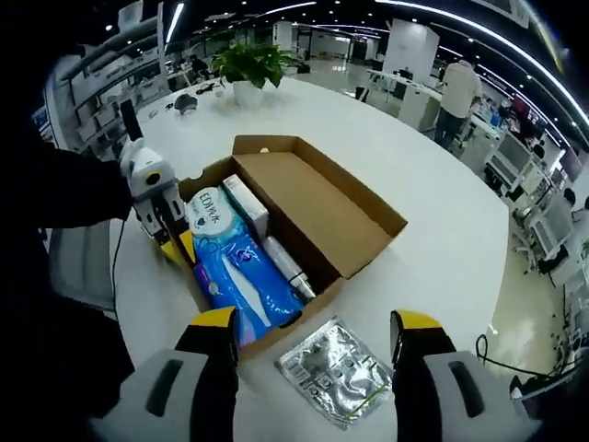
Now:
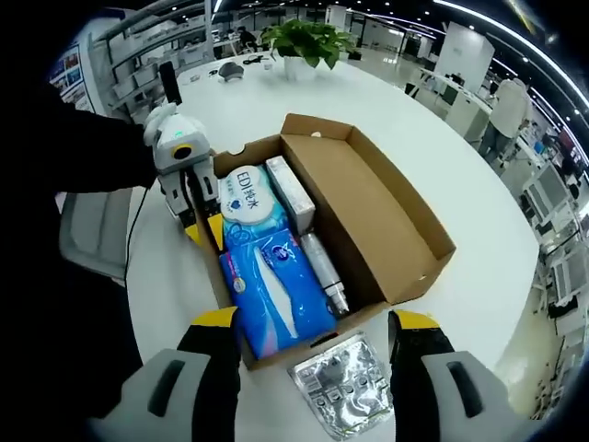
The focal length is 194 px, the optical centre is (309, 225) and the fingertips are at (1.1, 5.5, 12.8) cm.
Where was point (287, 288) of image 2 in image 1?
[254, 284]
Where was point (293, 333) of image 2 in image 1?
[266, 322]
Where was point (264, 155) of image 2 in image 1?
[220, 175]
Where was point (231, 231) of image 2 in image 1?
[200, 245]
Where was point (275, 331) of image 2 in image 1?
[251, 323]
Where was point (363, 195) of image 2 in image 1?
[311, 195]
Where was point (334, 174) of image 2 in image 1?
[282, 181]
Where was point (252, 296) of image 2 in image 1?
[226, 295]
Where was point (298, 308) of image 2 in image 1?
[266, 299]
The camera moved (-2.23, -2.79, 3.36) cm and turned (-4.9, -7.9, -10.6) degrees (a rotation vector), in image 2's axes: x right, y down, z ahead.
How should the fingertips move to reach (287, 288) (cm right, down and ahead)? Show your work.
Match in image 1: (254, 284)
Lens distortion: small
Corrected for the turn = (254, 284) rotated by (4.9, 7.9, 10.6) degrees = (275, 257)
Parallax in y = 257 - 288 = -31 px
Pixels from centre = 257 - 225 = 32 px
Depth = (focal length * move down - pixels from centre * move ahead) / parallax = (194 * (-2.79) - 32 * 3.36) / (-31) = (-541.26 - 107.52) / (-31) = -648.78 / (-31) = 20.9 cm
Right of the camera: about -2.5 cm
Down from the camera: about 7.2 cm
From the fingertips = (right, down, depth) - fingertips = (-2.5, 7.2, 20.9) - (1.1, 5.5, 12.8) = (-3.6, 1.7, 8.1) cm
Between the fingers? no
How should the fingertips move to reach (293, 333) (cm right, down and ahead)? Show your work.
Match in image 1: (266, 322)
Lens distortion: too large to triangulate
Estimated depth: about 18.2 cm
Right of the camera: about -1.7 cm
Down from the camera: about 11.5 cm
From the fingertips = (right, down, depth) - fingertips = (-1.7, 11.5, 18.2) - (1.1, 5.5, 12.8) = (-2.8, 6.0, 5.4) cm
Between the fingers? no
